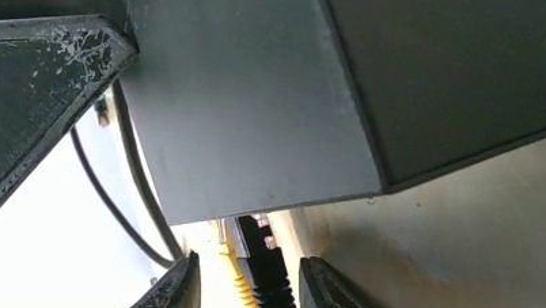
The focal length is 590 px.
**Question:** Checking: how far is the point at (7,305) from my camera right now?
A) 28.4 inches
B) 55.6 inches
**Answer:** A

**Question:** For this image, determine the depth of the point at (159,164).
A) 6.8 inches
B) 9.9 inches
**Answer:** A

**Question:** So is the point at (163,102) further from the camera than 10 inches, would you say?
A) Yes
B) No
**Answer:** B

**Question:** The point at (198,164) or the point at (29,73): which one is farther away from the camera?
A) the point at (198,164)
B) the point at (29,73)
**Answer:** B

